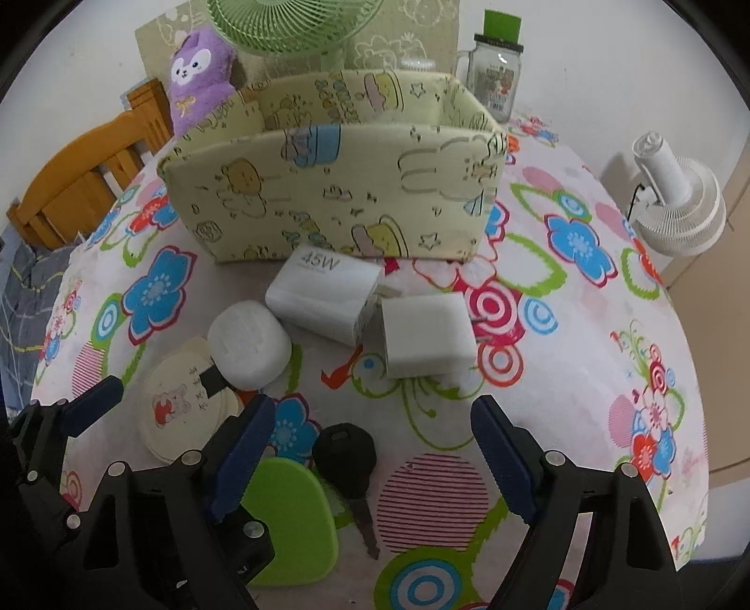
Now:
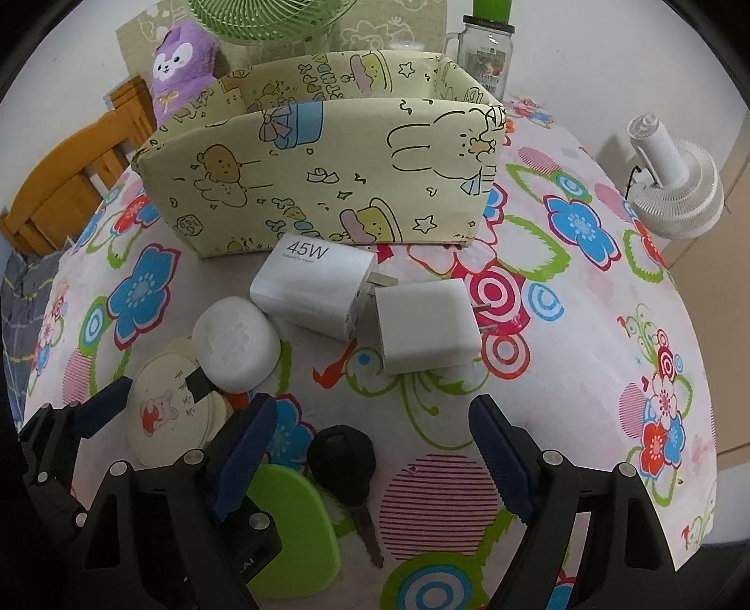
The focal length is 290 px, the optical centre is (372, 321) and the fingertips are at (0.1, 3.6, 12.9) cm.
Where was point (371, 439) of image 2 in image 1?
[373, 438]
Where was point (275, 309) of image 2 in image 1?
[288, 314]
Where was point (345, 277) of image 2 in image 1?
[354, 288]
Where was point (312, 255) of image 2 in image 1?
[325, 266]
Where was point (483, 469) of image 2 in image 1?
[476, 470]
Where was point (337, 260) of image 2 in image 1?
[347, 271]
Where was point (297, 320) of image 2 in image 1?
[309, 326]
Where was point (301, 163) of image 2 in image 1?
[318, 181]
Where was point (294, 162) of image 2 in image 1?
[311, 180]
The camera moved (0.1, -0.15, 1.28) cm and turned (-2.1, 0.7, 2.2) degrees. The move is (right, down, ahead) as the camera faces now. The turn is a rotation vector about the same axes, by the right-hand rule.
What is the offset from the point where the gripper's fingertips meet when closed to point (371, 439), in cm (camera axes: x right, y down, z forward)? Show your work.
In image 1: (373, 438)
Lens distortion: small
With the camera's turn undone = (373, 438) rotated by (2.1, -0.7, -2.2) degrees = (374, 426)
Shift in y = 426 - 439 = -13 px
Pixels from centre = 426 - 321 = 105 px
Depth = (focal length * move down - pixels from centre * move ahead) / shift = (290 * (-0.15) - 105 * 1.28) / (-13) = (-43.5 - 134.4) / (-13) = -177.9 / (-13) = 13.7 cm
Right of the camera: about -0.1 cm
Down from the camera: about 5.9 cm
Offset = (right, down, depth) - fingertips = (-0.1, 5.9, 13.7) - (0.1, 3.6, 12.9) = (-0.2, 2.3, 0.8) cm
Between the fingers? no
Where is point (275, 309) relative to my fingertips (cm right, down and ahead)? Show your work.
In image 1: (288, 314)
Lens distortion: small
With the camera's turn undone = (288, 314) rotated by (2.1, -0.7, -2.2) degrees = (284, 307)
Shift in x = 284 - 275 = 9 px, too small to triangulate
Estimated depth: about 14.2 cm
Right of the camera: about -4.9 cm
Down from the camera: about -0.6 cm
Offset = (right, down, depth) - fingertips = (-4.9, -0.6, 14.2) - (0.1, 3.6, 12.9) = (-5.0, -4.2, 1.3) cm
Between the fingers? no
